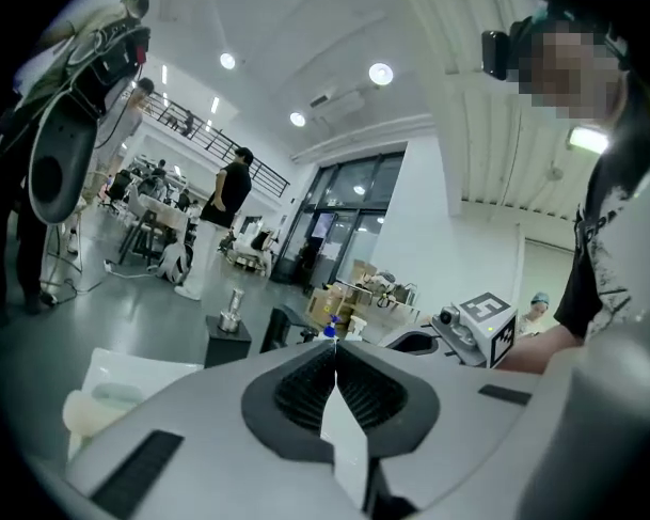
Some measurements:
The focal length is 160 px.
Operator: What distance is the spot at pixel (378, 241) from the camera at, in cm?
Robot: 285.5 centimetres
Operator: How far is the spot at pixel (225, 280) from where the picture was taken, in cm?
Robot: 253.4 centimetres
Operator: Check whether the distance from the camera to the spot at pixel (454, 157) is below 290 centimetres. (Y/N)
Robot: Y
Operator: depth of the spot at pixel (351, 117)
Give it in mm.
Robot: 3717 millimetres
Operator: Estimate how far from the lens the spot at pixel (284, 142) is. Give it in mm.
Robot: 5521 millimetres
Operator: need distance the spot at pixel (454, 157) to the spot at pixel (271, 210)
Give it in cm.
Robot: 592.8 centimetres
